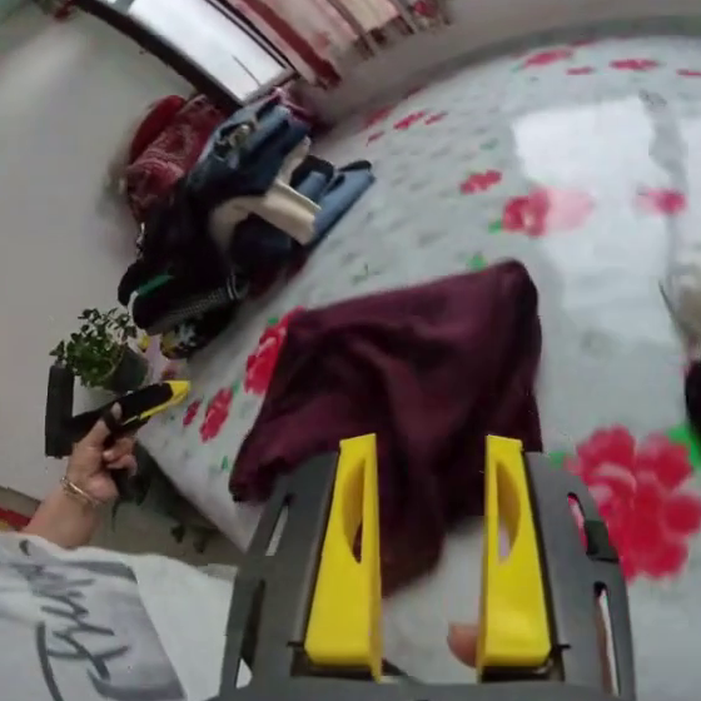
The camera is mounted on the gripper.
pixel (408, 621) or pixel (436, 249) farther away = Pixel (436, 249)
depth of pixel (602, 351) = 12.8 inches
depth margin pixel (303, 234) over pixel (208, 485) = 8.3 inches
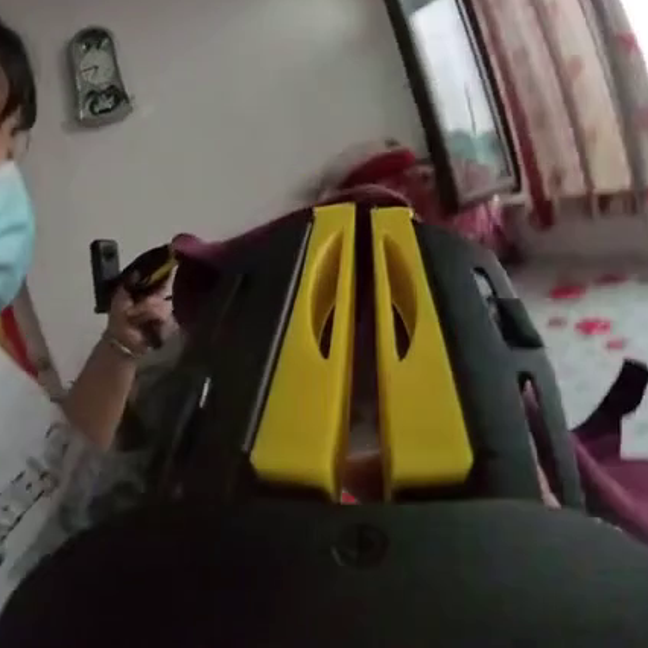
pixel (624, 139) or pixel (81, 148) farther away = Pixel (81, 148)
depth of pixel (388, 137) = 106.8 inches
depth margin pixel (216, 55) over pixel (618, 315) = 25.5 inches
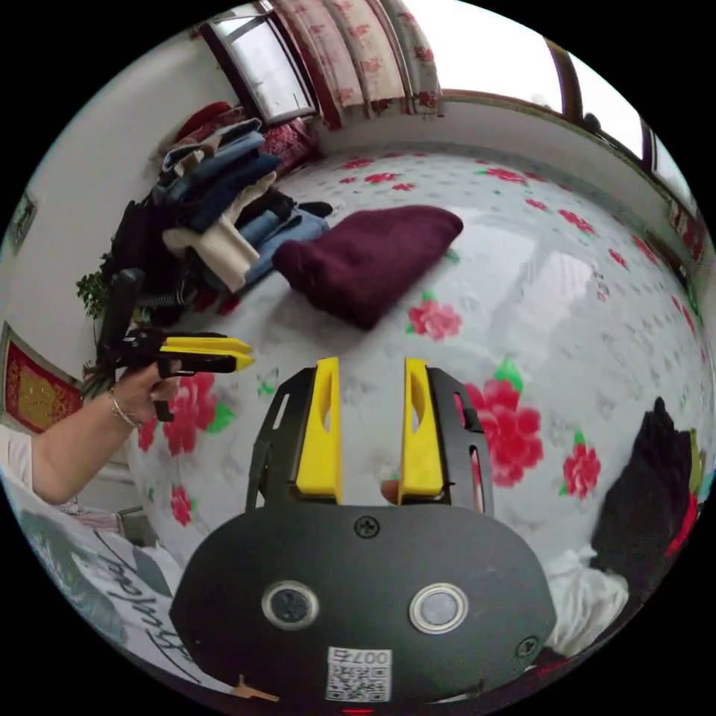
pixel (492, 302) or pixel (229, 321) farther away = Pixel (229, 321)
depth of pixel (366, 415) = 11.9 inches
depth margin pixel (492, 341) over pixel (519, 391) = 1.7 inches
